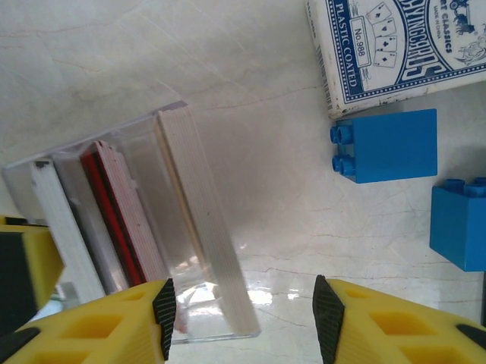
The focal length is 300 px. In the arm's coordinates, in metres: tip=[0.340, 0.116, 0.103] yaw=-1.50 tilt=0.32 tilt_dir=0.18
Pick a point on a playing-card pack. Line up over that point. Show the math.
Playing-card pack: at (383, 49)
Where the gripper would land: (248, 219)
Gap right in the picture ≈ 0.068 m
Gap up in the picture ≈ 0.091 m
Picture right, in the arm's axes = (cos(yaw), sin(yaw)) = (cos(-1.50), sin(-1.50)) = (0.071, -0.997)
Picture up, in the arm's axes = (-sin(yaw), cos(yaw)) = (0.997, 0.071)
Move = gap right · picture right + gap up · picture up = 0.068 · (0.071, -0.997) + 0.091 · (0.997, 0.071) = (0.096, -0.061) m
New position = tip + move = (0.340, 0.116) + (0.096, -0.061) = (0.436, 0.055) m
Distance to move = √(0.096² + (-0.061)²) = 0.114 m
Lined up to begin with (within 0.02 m)? 0.114 ≥ 0.02, so no
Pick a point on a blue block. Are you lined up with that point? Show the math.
Blue block: at (390, 147)
Where the gripper would land: (248, 219)
Gap right in the picture ≈ 0.068 m
Gap up in the picture ≈ 0.043 m
Picture right, in the arm's axes = (cos(yaw), sin(yaw)) = (cos(-1.50), sin(-1.50)) = (0.071, -0.997)
Picture up, in the arm's axes = (-sin(yaw), cos(yaw)) = (0.997, 0.071)
Move = gap right · picture right + gap up · picture up = 0.068 · (0.071, -0.997) + 0.043 · (0.997, 0.071) = (0.048, -0.065) m
New position = tip + move = (0.340, 0.116) + (0.048, -0.065) = (0.388, 0.051) m
Distance to move = √(0.048² + (-0.065)²) = 0.081 m
Lined up (within 0.02 m)? 0.081 ≥ 0.02, so no
